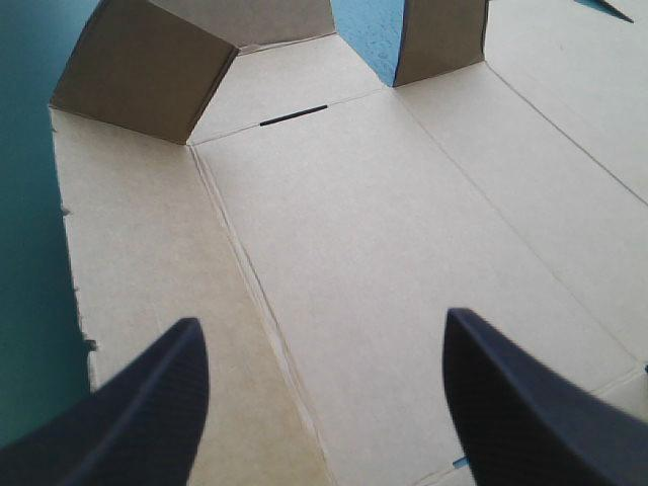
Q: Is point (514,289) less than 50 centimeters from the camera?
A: yes
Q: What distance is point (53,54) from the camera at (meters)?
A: I'd estimate 0.432 meters.
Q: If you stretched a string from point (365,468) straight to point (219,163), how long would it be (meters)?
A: About 0.216 meters, straight-line.
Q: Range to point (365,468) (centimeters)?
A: Depth: 23.2 centimeters.
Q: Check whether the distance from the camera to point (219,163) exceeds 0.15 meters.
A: yes
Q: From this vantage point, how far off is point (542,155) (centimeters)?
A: 37.3 centimeters or so.
